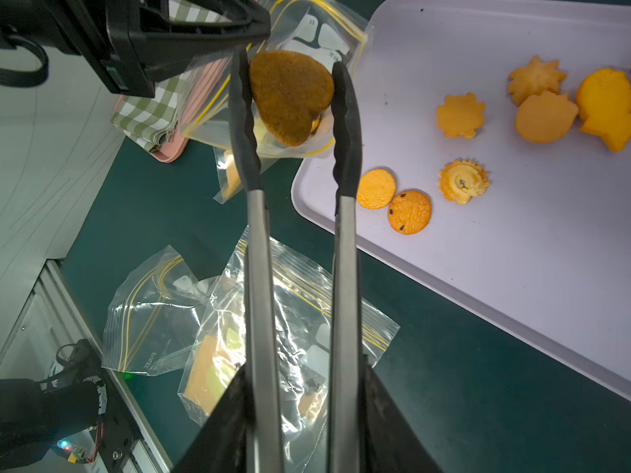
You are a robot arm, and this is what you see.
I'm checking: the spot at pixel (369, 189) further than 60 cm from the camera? nope
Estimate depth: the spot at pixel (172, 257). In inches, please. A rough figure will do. 14 in
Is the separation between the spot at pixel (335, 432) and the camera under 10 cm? yep
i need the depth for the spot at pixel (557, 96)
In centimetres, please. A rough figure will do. 24 cm
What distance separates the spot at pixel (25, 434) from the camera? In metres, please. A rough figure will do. 0.29 m
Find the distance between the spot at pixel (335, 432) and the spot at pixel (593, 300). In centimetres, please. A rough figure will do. 26 cm
